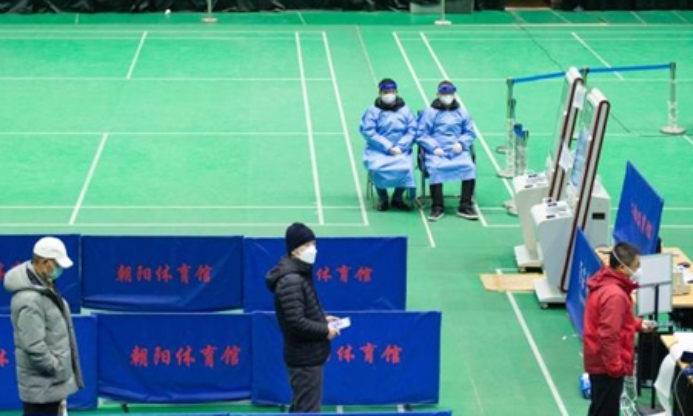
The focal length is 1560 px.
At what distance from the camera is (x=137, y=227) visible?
1823 cm

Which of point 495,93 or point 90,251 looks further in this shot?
point 495,93

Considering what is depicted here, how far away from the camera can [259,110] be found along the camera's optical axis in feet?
80.3

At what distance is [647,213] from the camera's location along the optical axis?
1489 centimetres

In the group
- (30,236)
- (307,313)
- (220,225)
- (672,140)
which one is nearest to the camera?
(307,313)

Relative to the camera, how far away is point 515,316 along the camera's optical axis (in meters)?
15.4

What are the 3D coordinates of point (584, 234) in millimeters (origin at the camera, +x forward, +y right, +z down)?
(15018, 2270, 256)

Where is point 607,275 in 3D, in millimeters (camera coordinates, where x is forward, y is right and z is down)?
(11301, 1872, 479)

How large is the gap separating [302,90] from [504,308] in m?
10.9

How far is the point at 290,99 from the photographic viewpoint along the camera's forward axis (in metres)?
25.2

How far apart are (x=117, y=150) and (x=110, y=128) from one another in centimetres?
138

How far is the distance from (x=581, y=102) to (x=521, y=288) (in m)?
2.04

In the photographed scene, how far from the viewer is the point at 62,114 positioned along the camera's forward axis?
24.1 metres

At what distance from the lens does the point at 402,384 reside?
42.3 feet

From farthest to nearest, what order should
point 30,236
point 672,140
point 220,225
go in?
point 672,140, point 220,225, point 30,236

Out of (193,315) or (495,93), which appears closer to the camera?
(193,315)

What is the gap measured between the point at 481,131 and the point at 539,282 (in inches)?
283

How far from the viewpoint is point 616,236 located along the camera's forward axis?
53.5 ft

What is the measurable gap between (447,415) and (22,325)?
294 cm

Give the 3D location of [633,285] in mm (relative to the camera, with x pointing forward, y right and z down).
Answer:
(11397, 2075, 561)

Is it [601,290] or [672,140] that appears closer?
[601,290]

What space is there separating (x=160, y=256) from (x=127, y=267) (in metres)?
0.34

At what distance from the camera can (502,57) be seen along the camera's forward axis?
1131 inches
